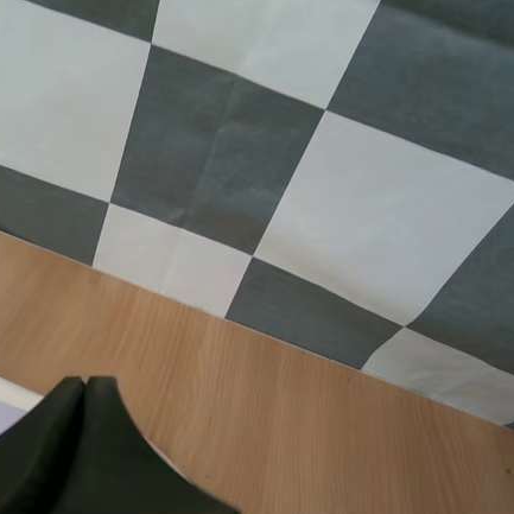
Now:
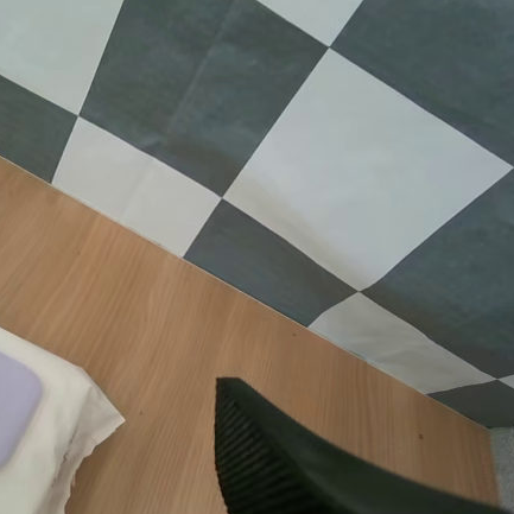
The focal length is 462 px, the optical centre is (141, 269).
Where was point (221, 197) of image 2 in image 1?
[251, 256]
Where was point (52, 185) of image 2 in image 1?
[93, 268]
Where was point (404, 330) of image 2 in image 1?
[460, 359]
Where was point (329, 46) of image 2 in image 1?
[325, 109]
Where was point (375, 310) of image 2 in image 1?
[425, 343]
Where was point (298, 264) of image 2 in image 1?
[338, 308]
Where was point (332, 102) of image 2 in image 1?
[339, 155]
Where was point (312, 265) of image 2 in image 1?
[352, 307]
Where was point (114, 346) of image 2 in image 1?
[171, 411]
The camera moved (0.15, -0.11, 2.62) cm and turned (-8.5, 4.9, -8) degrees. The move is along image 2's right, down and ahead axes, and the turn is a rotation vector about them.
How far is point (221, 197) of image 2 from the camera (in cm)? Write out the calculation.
Same point in image 1: (251, 256)
Lens distortion: small
Without the rotation = (251, 256) rotated by (8.5, -4.9, 8) degrees = (217, 200)
Parallax in x = 217 - 221 = -4 px, too small to triangulate
Depth: about 43.1 cm
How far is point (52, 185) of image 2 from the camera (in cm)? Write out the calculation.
Same point in image 1: (93, 268)
Lens distortion: small
Without the rotation = (93, 268) rotated by (8.5, -4.9, 8) degrees = (57, 189)
Parallax in x = 57 - 52 = 5 px, too small to triangulate
Depth: about 47.2 cm
